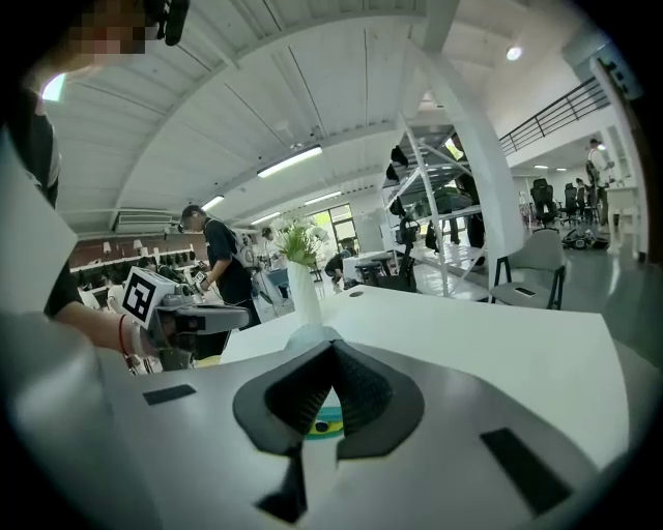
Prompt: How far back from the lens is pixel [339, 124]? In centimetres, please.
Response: 208.9

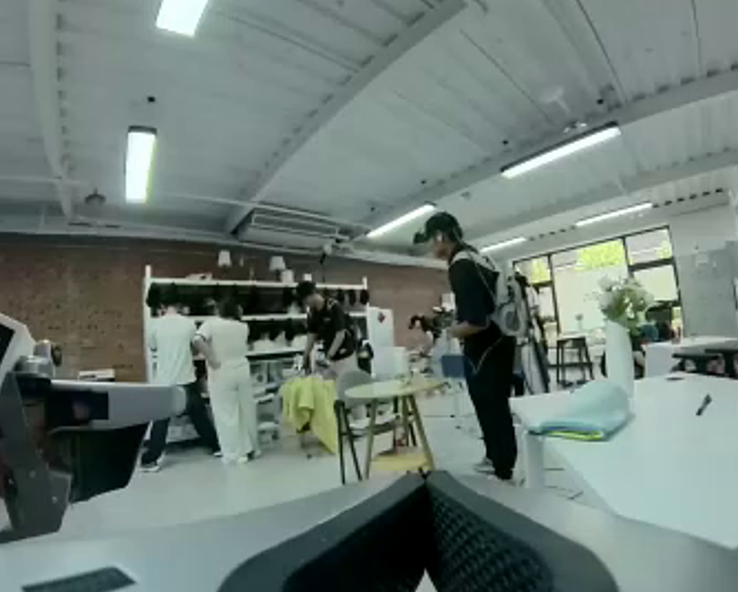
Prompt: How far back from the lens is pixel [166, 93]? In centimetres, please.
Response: 224.9

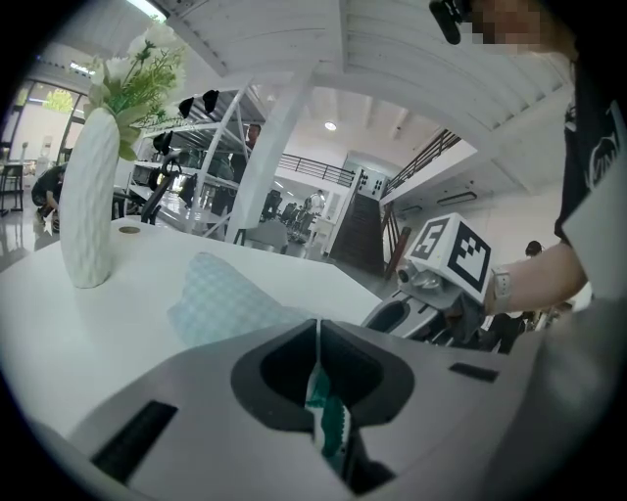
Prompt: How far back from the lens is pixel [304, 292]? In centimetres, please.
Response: 33.1

